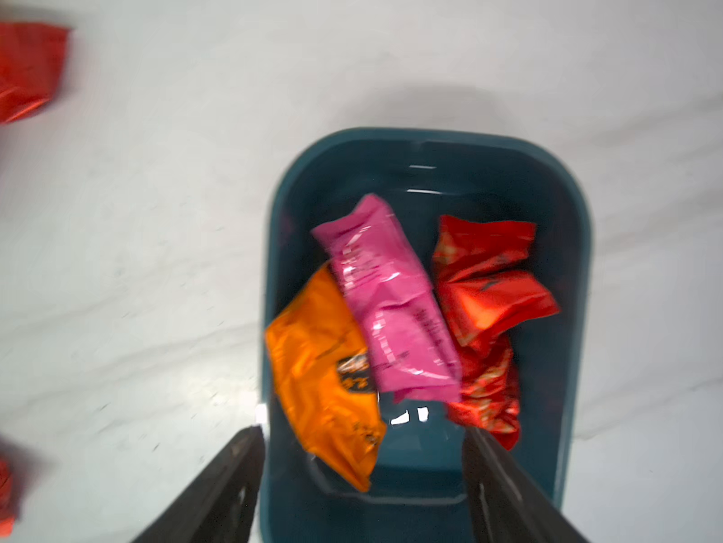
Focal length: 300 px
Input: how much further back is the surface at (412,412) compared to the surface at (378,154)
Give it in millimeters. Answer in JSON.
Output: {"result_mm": 61}
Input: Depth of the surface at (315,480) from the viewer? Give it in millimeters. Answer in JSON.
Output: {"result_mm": 219}
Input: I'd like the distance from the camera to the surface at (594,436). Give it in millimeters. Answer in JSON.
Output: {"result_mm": 222}
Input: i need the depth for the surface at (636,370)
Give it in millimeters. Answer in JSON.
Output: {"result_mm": 217}
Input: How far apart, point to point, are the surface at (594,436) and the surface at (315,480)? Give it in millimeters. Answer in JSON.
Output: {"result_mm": 208}
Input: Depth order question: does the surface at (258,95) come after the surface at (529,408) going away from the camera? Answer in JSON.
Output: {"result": true}
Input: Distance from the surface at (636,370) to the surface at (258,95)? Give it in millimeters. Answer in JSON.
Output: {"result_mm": 321}
